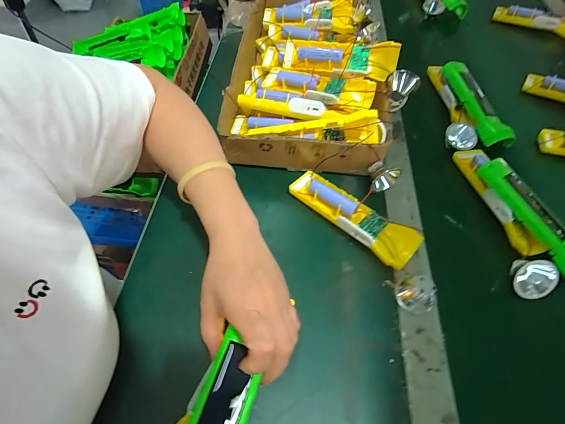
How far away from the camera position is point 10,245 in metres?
0.191

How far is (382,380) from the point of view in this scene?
1.001 feet

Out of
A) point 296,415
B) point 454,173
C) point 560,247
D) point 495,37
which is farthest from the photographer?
point 495,37

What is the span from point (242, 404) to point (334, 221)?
0.704 feet

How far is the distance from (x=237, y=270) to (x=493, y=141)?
42.9 cm

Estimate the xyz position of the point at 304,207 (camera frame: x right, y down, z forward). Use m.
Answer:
(0.028, -0.006, 0.416)

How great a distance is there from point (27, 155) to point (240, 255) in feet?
0.554

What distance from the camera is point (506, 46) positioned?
0.756 m

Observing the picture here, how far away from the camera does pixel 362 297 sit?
352 millimetres

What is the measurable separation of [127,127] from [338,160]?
0.256 metres

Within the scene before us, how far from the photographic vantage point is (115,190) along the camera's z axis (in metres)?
0.583

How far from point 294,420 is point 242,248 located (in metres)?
0.157

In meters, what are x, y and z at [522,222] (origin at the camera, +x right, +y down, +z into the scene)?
(0.282, 0.013, 0.391)

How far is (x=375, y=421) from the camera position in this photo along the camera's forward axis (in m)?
0.286

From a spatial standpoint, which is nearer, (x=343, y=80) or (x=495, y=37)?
(x=343, y=80)

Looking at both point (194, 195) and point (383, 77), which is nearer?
point (194, 195)

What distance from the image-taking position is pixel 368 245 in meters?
0.366

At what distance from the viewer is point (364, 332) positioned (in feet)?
1.085

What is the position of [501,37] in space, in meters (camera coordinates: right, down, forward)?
(0.500, -0.399, 0.755)

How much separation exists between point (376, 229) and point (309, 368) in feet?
0.541

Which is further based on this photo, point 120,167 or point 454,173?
point 454,173

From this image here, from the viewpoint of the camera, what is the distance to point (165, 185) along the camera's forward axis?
41.2 centimetres

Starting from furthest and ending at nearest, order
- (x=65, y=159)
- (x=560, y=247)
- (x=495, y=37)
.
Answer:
(x=495, y=37) > (x=560, y=247) > (x=65, y=159)
